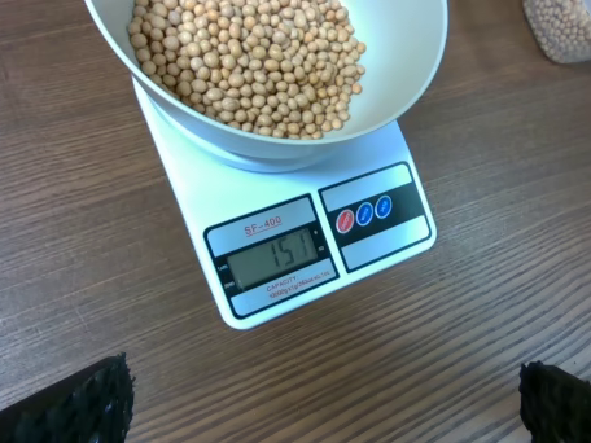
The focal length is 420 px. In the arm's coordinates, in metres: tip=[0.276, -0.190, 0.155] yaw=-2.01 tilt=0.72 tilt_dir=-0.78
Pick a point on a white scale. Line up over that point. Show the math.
White scale: pixel (300, 231)
Spot straight below the gripper: (256, 347)
Offset right in the picture ≈ 0.020 m
Offset up in the picture ≈ 0.069 m
Picture right, in the arm's axes = (cos(yaw), sin(yaw)) = (cos(-2.01), sin(-2.01)) = (-0.425, -0.905)
Picture up, in the arm's axes = (-sin(yaw), cos(yaw)) = (0.905, -0.425)
Move = offset right * picture right + offset up * picture up = 0.020 * (-0.425, -0.905) + 0.069 * (0.905, -0.425) = (0.054, -0.047) m
Goal = tip + move = (0.276, -0.190) + (0.054, -0.047) = (0.330, -0.237) m
Distance to move = sqrt(0.054^2 + (-0.047)^2) = 0.072 m
Lined up before moving (within 0.02 m)? 0.072 >= 0.02, so no
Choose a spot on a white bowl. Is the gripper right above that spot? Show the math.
White bowl: pixel (401, 26)
Spot straight below the gripper: (256, 347)
Offset right in the picture ≈ 0.065 m
Offset up in the picture ≈ 0.180 m
Picture right, in the arm's axes = (cos(yaw), sin(yaw)) = (cos(-2.01), sin(-2.01)) = (-0.425, -0.905)
Picture up, in the arm's axes = (-sin(yaw), cos(yaw)) = (0.905, -0.425)
Move = offset right * picture right + offset up * picture up = 0.065 * (-0.425, -0.905) + 0.180 * (0.905, -0.425) = (0.135, -0.135) m
Goal = tip + move = (0.276, -0.190) + (0.135, -0.135) = (0.411, -0.325) m
Distance to move = sqrt(0.135^2 + (-0.135)^2) = 0.191 m
Lined up (within 0.02 m)? 0.191 >= 0.02, so no
